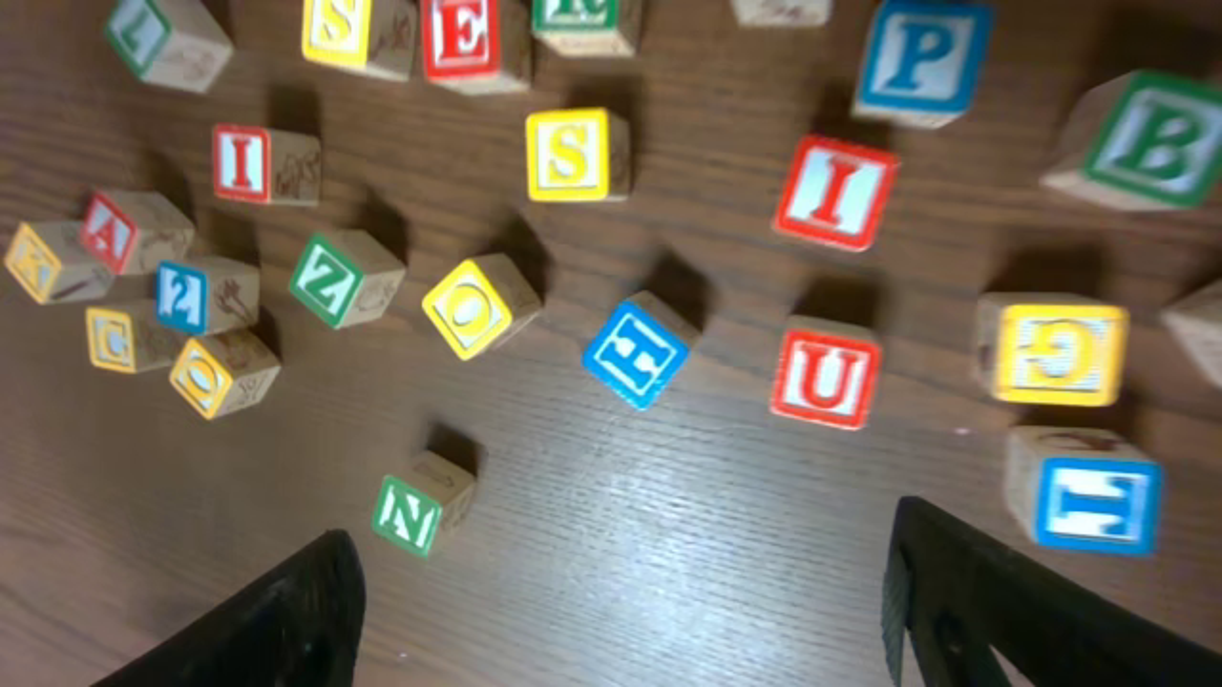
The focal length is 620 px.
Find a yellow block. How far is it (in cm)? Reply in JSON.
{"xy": [1062, 340], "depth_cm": 18.2}
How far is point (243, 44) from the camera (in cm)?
28.1
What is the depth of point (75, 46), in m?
0.311
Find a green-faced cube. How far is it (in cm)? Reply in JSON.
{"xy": [350, 273], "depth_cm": 25.1}
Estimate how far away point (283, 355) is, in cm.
30.9
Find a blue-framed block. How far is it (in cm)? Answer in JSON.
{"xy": [634, 359], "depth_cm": 22.2}
